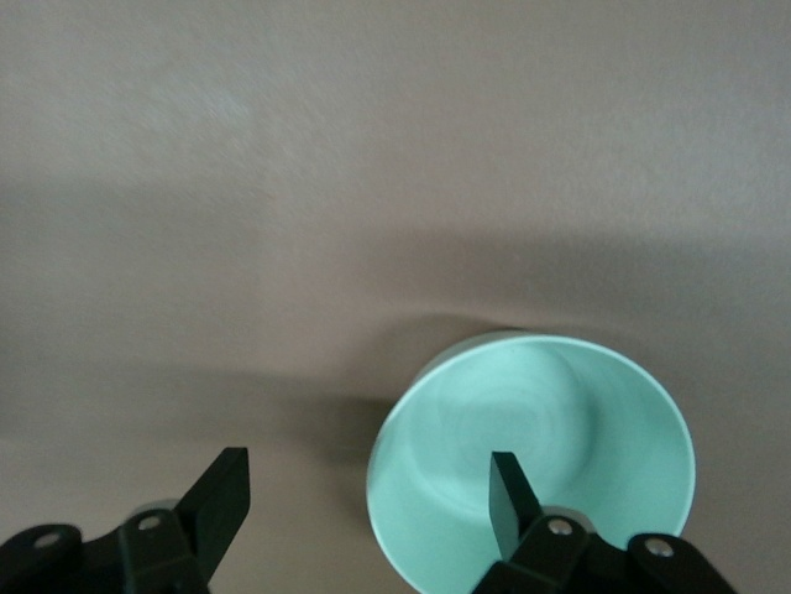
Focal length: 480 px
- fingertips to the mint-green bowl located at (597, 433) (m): 0.11
